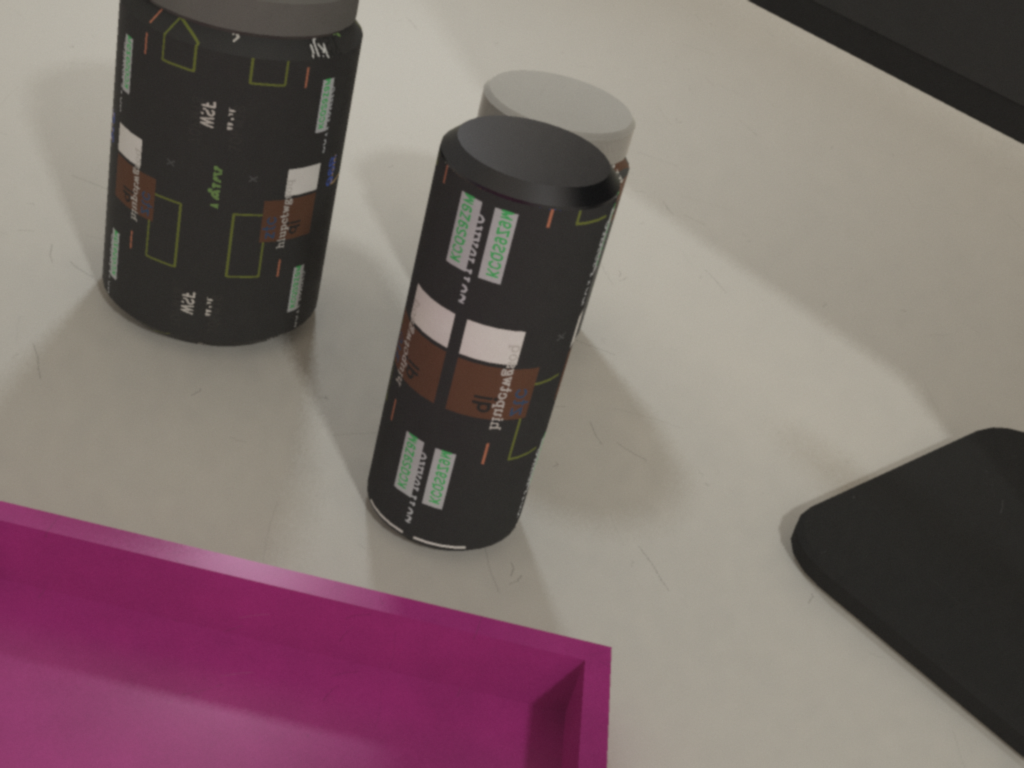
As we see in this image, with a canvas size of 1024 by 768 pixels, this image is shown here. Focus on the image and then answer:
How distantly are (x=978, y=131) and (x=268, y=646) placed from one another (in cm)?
73.8

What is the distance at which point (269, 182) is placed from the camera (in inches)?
17.53

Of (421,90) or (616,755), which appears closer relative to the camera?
(616,755)

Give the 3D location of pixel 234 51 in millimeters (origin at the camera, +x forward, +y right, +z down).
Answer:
(415, -90, -108)

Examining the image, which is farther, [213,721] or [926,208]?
[926,208]

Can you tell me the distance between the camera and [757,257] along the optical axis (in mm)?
661

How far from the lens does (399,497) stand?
1.341 ft

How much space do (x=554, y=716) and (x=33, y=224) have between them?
1.010ft

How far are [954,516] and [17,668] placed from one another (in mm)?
335

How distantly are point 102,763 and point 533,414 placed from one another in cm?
15.6

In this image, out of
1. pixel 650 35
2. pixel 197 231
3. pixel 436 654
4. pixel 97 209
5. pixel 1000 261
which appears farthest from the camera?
pixel 650 35

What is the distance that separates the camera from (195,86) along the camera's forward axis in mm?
421

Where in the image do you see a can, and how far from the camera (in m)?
(488,327), 0.367 m

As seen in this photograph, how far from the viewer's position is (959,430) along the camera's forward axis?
56.2 cm

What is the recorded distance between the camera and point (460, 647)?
0.359m

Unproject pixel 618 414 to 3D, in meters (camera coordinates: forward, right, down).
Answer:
(0.510, 0.042, 0.012)

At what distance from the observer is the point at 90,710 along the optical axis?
0.332 m

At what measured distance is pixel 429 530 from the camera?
0.410m
